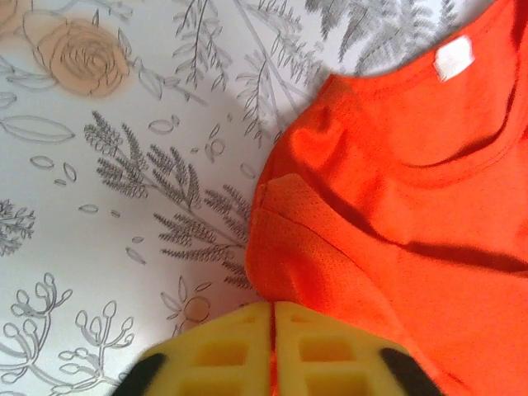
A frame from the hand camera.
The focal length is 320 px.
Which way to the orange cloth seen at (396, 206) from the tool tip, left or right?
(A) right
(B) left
A

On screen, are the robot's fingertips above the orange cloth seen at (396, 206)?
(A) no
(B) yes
A

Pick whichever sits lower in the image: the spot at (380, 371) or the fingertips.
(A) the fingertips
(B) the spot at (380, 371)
B

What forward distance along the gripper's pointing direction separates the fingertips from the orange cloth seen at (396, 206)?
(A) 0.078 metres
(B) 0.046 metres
A

